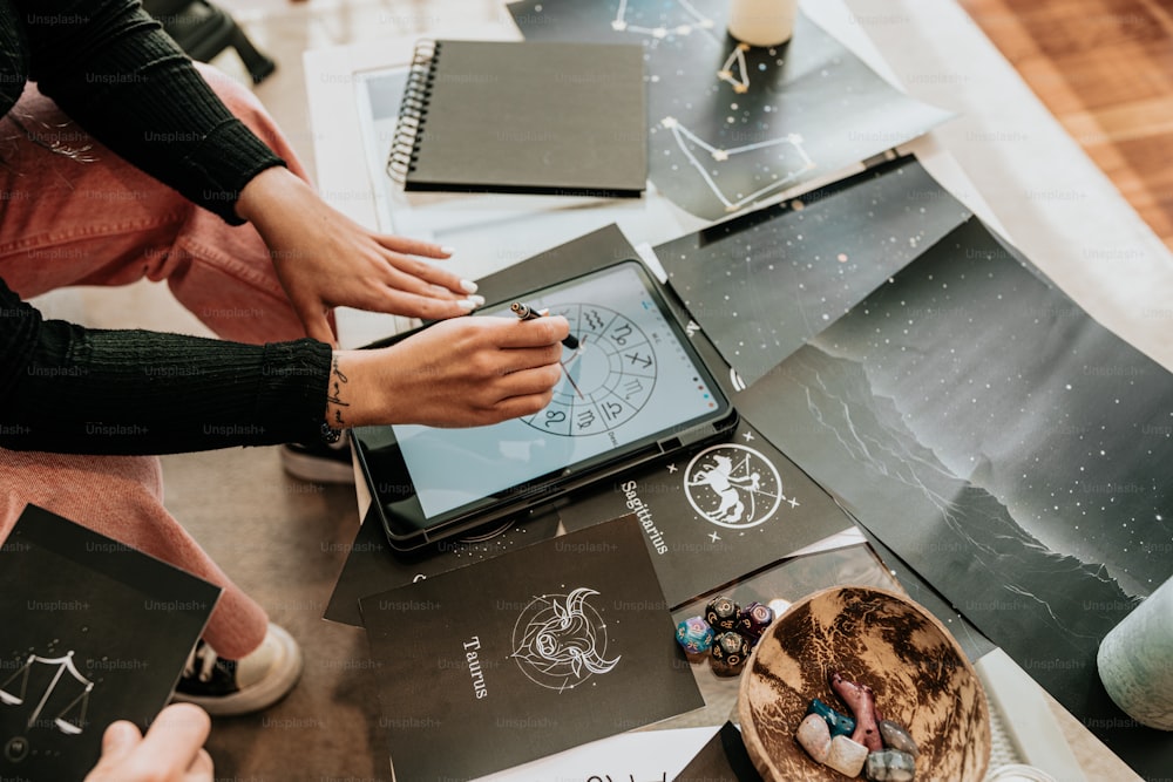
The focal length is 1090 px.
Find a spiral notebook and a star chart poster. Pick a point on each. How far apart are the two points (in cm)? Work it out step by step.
Spiral notebook: at (523, 120), depth ≈ 87.0 cm
Star chart poster: at (806, 260), depth ≈ 80.1 cm
Gap in the image plane ≈ 24.4 cm
Depth gap = 87.0 - 80.1 = 6.9 cm
Straight-line distance = √(gap in the image plane² + depth gap²) = √(24.4² + 6.9²) = 25.4 cm
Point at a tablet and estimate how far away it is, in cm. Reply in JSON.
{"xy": [571, 433], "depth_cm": 71.4}
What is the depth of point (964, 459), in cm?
70.5
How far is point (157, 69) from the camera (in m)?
0.780
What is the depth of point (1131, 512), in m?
0.680
